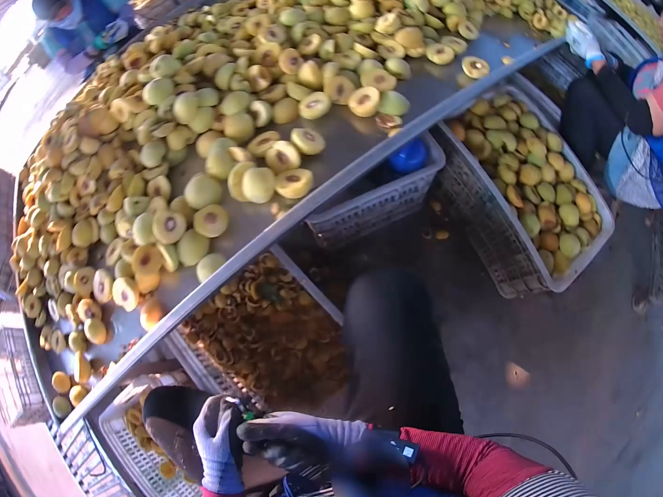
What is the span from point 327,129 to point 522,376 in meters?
0.88

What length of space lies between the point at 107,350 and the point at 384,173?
0.77 m

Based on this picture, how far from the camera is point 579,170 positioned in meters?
0.57

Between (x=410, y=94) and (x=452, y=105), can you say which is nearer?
(x=452, y=105)

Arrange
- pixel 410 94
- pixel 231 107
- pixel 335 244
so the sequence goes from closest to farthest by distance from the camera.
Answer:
pixel 231 107 → pixel 410 94 → pixel 335 244

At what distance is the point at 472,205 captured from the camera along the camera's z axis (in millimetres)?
718

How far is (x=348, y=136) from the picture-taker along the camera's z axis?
1.758 feet

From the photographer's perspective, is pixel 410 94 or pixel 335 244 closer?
pixel 410 94

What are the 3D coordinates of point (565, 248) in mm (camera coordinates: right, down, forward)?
(577, -5, 536)

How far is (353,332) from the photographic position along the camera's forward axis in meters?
0.39

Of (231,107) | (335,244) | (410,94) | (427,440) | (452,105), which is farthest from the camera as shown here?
(335,244)

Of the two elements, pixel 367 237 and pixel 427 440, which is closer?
pixel 427 440

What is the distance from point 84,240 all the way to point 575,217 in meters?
1.21

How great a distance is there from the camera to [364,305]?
38.7cm

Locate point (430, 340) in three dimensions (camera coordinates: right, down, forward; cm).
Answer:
(14.4, 13.3, 38.6)

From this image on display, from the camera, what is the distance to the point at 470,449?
0.26 m

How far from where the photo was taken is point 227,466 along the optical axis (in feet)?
0.87

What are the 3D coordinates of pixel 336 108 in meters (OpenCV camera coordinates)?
(0.011, -0.280, 0.528)

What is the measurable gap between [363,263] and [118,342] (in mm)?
688

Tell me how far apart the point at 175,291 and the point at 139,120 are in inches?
14.88

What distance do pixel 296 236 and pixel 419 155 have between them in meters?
0.41

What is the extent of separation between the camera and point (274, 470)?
35.1 cm

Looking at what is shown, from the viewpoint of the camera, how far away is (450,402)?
376 mm
